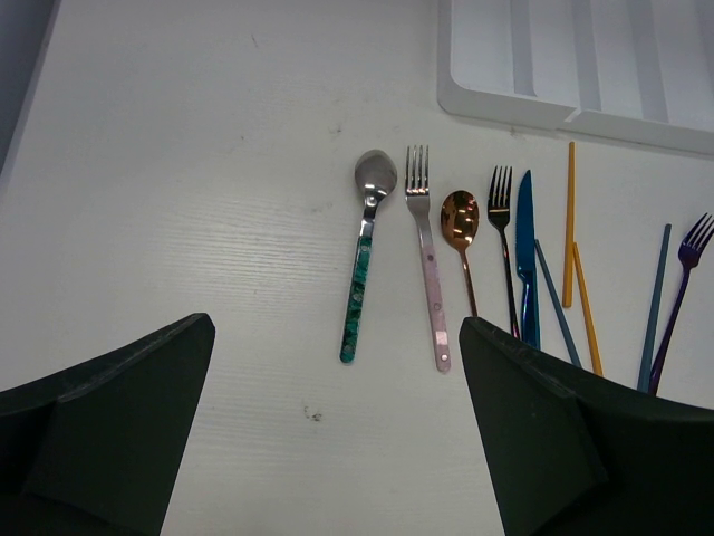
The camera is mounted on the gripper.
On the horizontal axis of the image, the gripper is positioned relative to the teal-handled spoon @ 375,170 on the left.
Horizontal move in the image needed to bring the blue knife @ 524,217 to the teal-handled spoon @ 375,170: left.
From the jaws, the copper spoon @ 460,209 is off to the right as seen in the photo.
